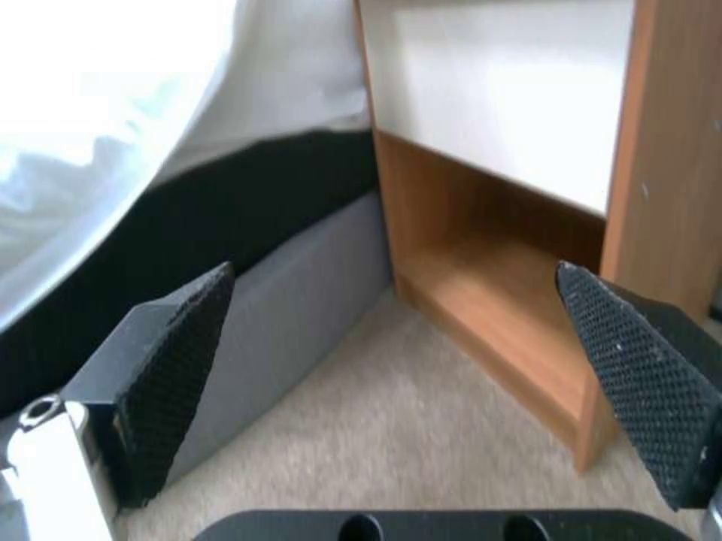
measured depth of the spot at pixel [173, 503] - 55.1cm.
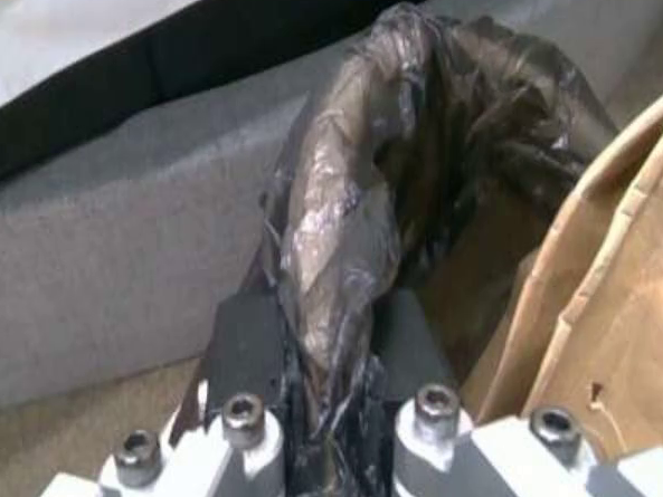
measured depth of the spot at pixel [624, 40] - 54.2cm.
